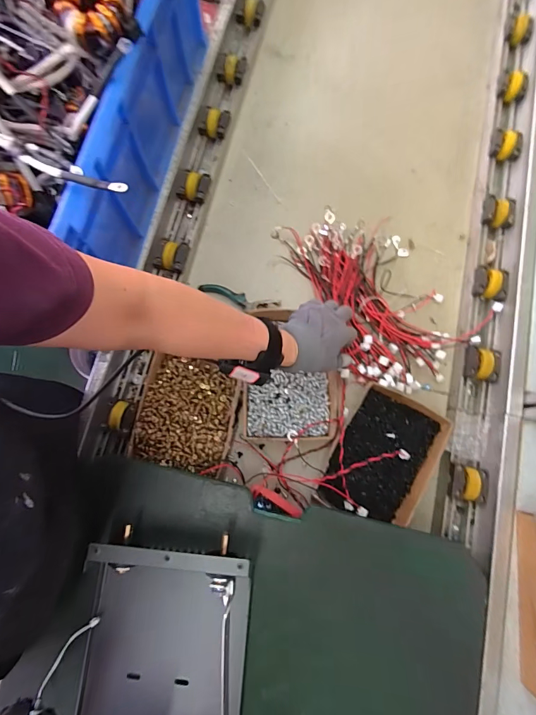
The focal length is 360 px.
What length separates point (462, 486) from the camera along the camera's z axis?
54.8cm

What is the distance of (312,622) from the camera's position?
48.9cm

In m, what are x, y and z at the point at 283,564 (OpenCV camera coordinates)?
(0.022, 0.289, 0.497)

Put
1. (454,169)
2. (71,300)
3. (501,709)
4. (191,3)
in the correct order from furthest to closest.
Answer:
(454,169)
(191,3)
(501,709)
(71,300)

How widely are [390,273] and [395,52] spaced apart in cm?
61.0

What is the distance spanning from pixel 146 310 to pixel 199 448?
31.2 cm

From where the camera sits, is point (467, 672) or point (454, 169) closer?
point (467, 672)

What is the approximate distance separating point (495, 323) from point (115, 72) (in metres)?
0.679

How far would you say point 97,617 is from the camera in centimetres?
46.6

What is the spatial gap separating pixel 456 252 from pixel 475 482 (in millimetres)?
420

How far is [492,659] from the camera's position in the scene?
18.60 inches

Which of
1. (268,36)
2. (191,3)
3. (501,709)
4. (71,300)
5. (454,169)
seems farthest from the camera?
(268,36)

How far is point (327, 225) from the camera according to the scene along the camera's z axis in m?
0.668

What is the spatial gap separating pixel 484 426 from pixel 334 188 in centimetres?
52.7

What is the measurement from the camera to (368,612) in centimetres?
48.8

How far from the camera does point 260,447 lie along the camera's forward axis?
0.612m

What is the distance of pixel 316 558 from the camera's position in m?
0.495

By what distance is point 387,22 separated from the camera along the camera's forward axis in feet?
2.824

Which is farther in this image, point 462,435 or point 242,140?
point 242,140

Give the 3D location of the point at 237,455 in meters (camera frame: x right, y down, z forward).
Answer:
(-0.051, 0.166, 0.608)

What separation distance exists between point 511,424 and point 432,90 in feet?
2.459

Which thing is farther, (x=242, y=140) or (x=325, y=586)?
(x=242, y=140)

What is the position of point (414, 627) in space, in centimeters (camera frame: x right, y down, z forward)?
(19.9, 36.5, 48.2)
